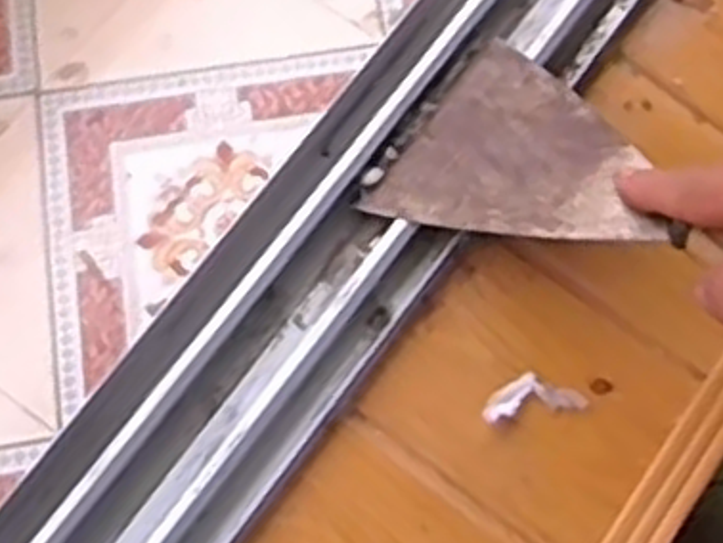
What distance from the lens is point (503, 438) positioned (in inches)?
18.38

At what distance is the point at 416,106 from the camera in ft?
1.65

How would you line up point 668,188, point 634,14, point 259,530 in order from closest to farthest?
point 668,188
point 259,530
point 634,14

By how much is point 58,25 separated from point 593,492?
1.21 metres

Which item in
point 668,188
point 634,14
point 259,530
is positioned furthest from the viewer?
point 634,14

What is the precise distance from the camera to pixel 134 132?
1.48 meters

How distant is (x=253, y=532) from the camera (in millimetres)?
455

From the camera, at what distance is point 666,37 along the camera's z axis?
51.4 centimetres

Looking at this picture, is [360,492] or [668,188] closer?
[668,188]

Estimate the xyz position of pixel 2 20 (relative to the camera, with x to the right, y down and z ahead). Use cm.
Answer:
(-43.4, -30.6, 152.5)

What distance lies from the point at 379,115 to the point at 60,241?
99.7cm

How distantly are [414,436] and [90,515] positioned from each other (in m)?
0.12

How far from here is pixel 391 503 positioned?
46.0cm

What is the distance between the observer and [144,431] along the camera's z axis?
18.79 inches

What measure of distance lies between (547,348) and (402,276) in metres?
0.06

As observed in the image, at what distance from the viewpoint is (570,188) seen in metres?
0.46

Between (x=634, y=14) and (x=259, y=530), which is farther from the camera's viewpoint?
(x=634, y=14)

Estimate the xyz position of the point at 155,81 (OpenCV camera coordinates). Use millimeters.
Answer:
(-243, -227, 1491)

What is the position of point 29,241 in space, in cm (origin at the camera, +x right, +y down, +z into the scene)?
(-37.4, -3.5, 143.6)

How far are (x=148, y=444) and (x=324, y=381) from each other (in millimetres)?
70

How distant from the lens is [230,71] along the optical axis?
4.906 ft
